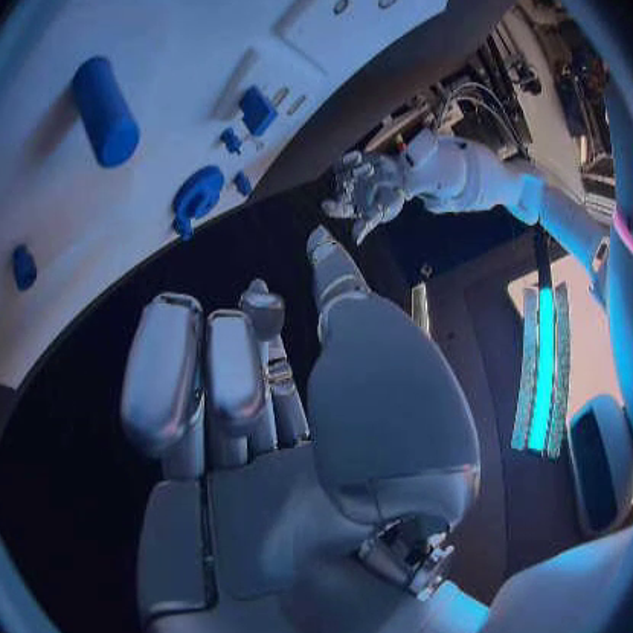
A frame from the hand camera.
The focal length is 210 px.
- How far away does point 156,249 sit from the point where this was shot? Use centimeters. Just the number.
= 20.2
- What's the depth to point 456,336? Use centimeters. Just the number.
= 181.0
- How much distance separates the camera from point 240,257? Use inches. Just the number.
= 28.2
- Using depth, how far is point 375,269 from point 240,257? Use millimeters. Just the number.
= 1404
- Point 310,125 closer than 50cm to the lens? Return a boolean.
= True
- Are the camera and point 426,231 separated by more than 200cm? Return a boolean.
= True
